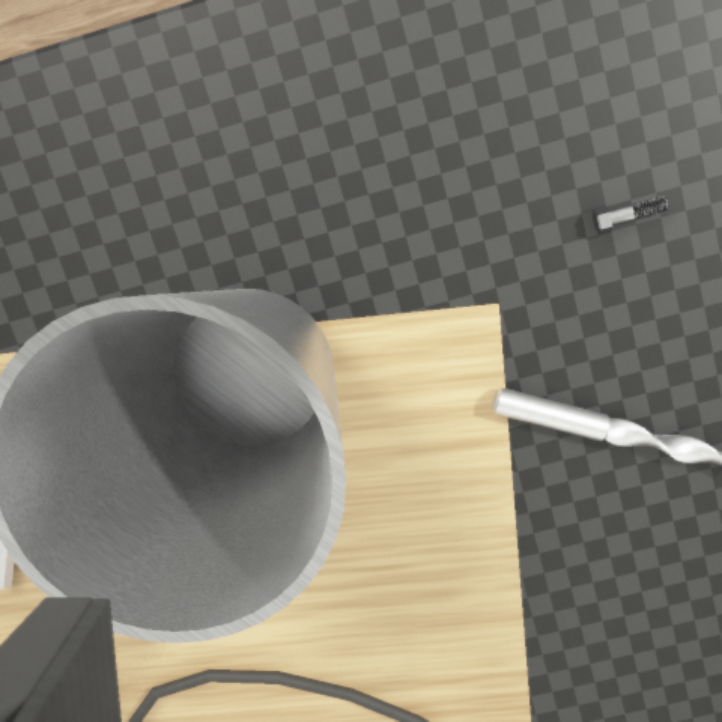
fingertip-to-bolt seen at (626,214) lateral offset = 6.7 centimeters right.
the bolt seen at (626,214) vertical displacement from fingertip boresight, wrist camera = 4.8 centimeters up.
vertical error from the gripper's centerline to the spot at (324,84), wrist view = 8.8 centimeters up.
